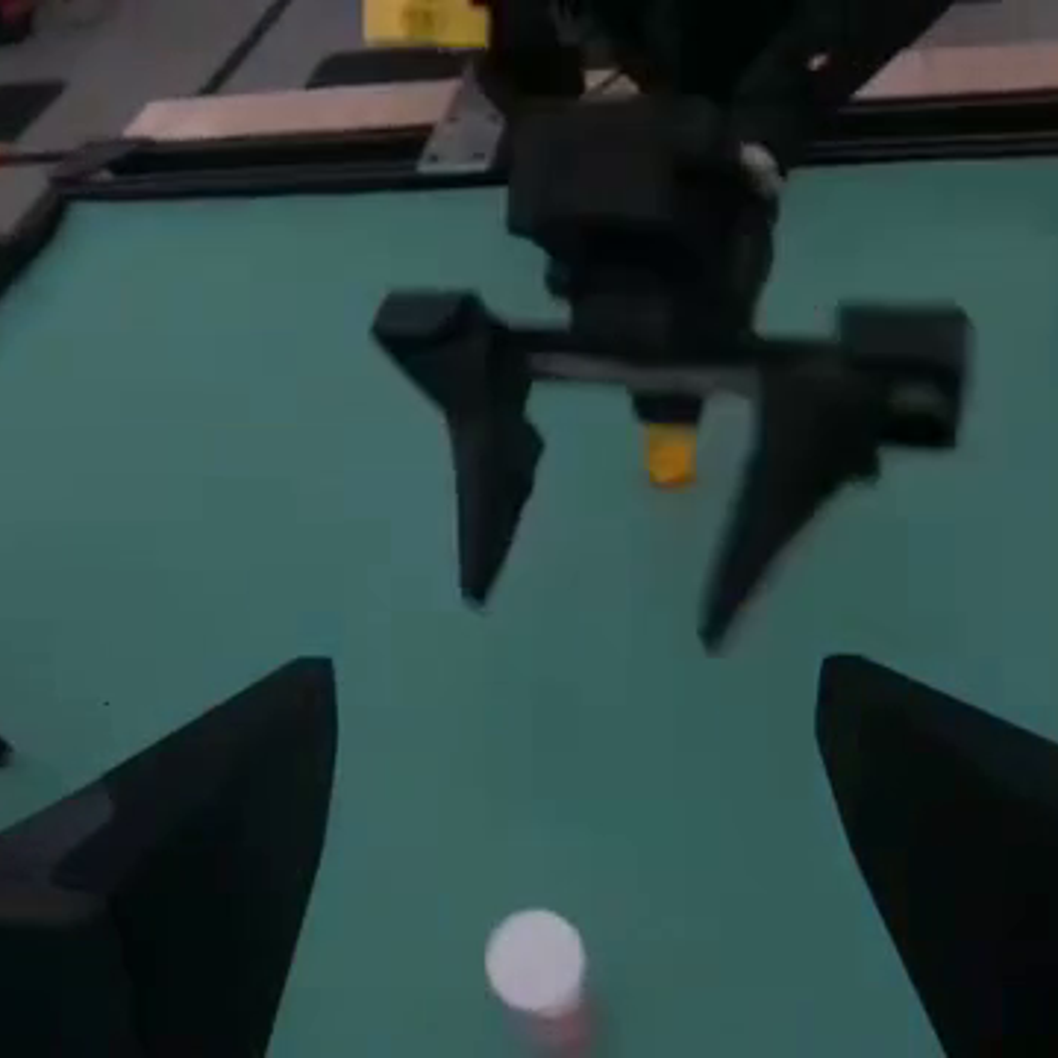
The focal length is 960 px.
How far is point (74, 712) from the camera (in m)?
0.410
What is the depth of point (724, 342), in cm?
27.7
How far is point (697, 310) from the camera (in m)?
0.273
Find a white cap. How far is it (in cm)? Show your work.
Position in the image: (533, 950)
Edges: (486, 962), (583, 962)
Size in the image = 583 - 486 = 97 px
Physical size: about 2.7 cm
Depth = focal length * physical size / size in the image = 960 * 2.7 / 97 = 26.7 cm
